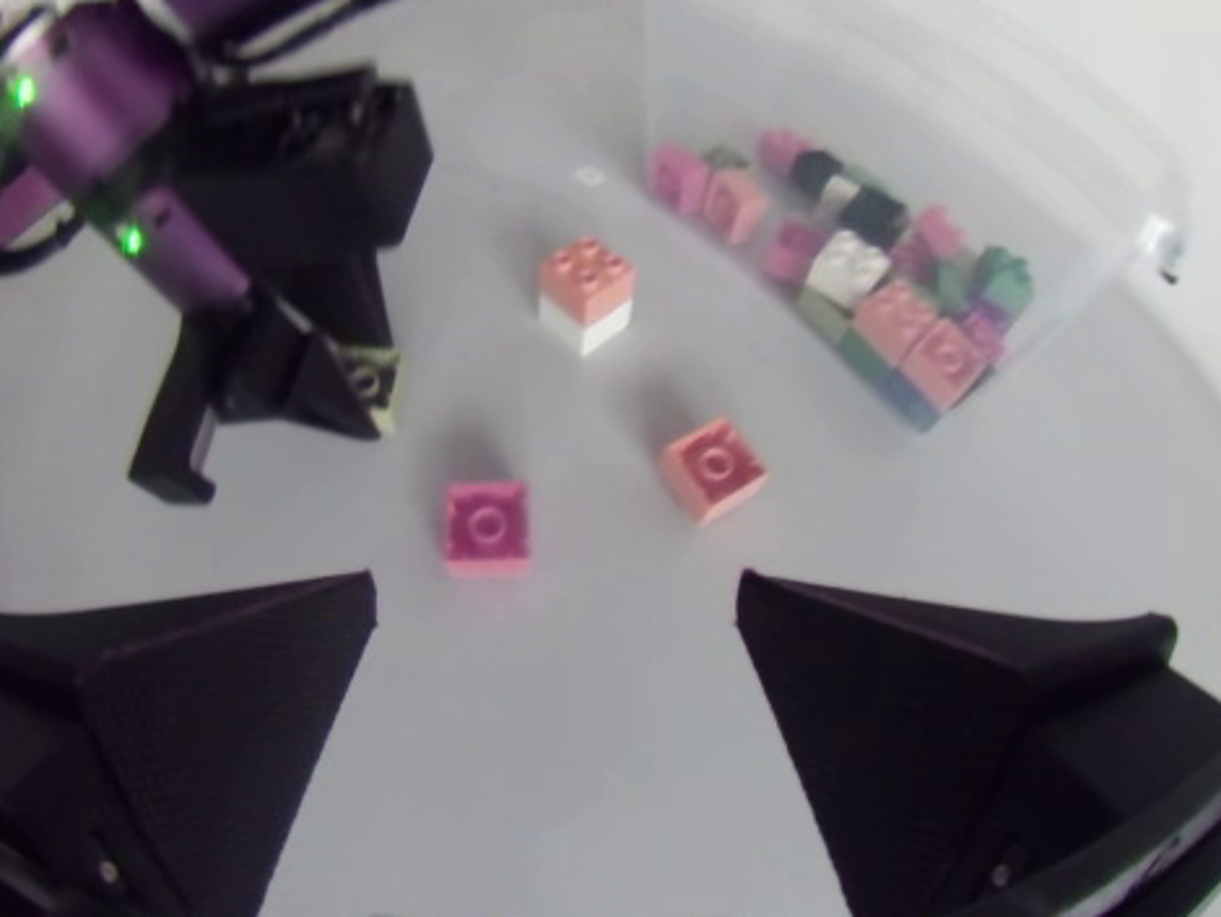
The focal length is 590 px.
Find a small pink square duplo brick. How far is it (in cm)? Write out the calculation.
Pixel: (487, 526)
Edges: (487, 484), (487, 575)
Span in the image = 575 − 484 = 91 px
Actual span ≈ 3.5 cm
Distance from the camera = focal length × actual span ÷ span in the image = 590 × 3.5 ÷ 91 = 22.7 cm
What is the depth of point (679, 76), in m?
0.260
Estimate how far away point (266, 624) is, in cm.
6.7
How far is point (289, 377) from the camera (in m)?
0.174
